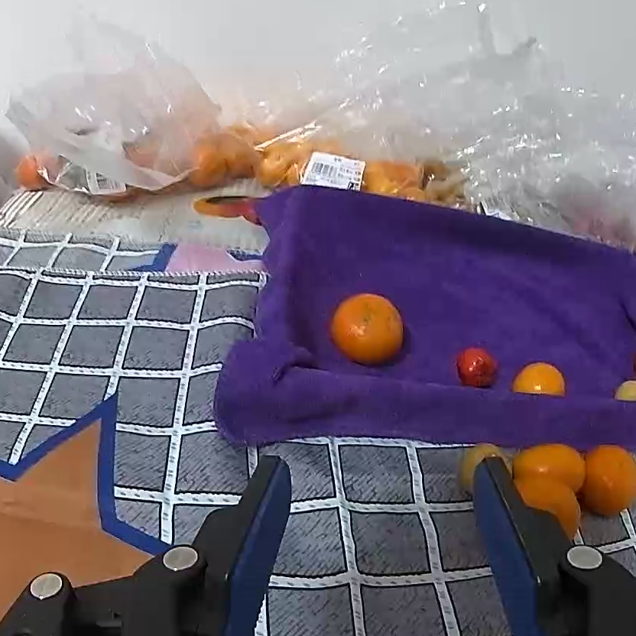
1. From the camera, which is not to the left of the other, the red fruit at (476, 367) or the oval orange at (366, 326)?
the red fruit
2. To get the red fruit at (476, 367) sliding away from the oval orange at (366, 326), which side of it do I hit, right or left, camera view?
left
